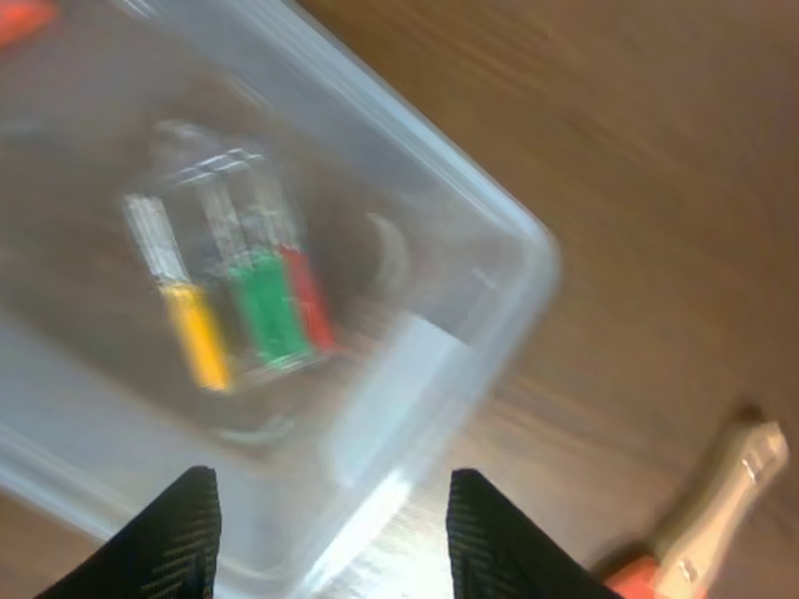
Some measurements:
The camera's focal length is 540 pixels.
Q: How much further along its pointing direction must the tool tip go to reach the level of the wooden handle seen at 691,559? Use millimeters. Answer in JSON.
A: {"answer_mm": 168}
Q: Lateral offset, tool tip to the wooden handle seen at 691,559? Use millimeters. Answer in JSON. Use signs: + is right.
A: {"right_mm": 227}
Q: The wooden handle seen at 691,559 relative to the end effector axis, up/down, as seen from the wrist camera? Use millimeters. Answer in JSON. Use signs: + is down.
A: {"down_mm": 219}
